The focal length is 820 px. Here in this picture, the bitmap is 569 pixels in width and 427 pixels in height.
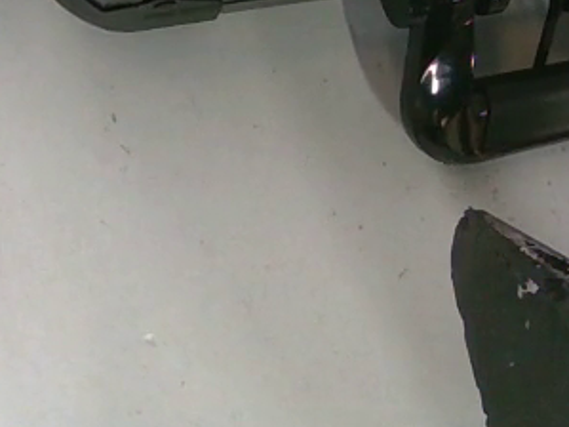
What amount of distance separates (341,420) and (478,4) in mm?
127

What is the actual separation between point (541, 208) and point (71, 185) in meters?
0.157

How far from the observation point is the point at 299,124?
0.254 meters

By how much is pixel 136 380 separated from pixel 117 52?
0.093 metres

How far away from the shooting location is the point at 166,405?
232 millimetres

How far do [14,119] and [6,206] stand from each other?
0.025m

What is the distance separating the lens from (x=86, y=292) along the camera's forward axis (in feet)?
0.742

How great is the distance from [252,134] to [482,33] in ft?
0.305

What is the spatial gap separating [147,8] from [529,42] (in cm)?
14.5

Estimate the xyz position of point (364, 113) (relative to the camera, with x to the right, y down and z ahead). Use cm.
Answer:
(2.5, -3.2, 26.3)

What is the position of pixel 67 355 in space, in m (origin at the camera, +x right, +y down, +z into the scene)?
(-0.059, 0.038, 0.223)

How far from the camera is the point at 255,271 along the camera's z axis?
245 mm

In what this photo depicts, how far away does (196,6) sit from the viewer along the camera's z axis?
0.220 metres

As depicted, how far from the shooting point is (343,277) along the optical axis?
255 millimetres

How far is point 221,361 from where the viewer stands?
0.239m

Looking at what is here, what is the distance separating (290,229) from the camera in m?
0.250

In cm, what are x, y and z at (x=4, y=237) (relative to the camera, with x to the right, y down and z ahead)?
(-7.6, 0.6, 21.9)

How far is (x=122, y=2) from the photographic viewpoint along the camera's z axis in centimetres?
20.1
